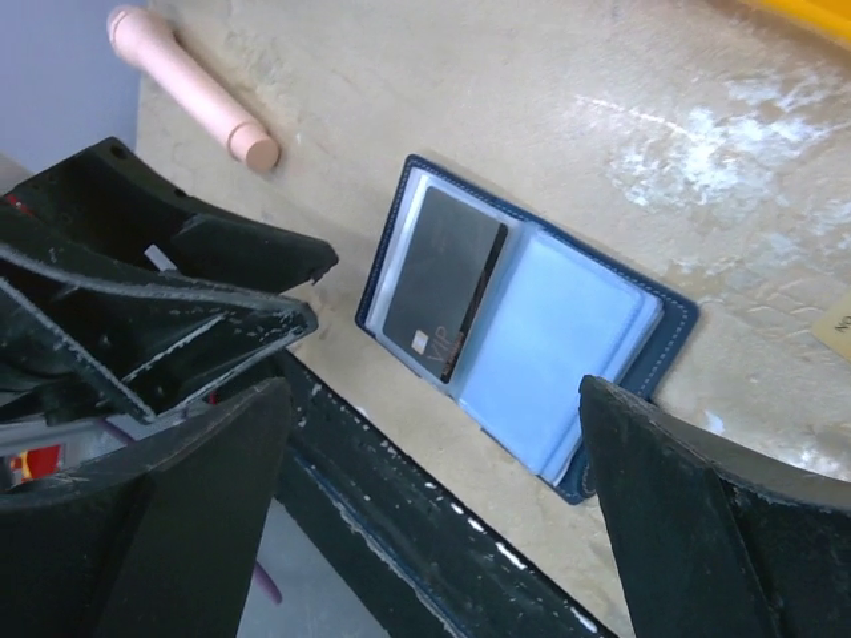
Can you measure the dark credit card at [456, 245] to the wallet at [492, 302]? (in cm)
3.3 centimetres.
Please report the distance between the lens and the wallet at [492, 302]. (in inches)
9.4 inches.
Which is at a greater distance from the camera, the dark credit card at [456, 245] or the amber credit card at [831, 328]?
The dark credit card.
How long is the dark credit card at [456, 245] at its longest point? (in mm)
83 millimetres.
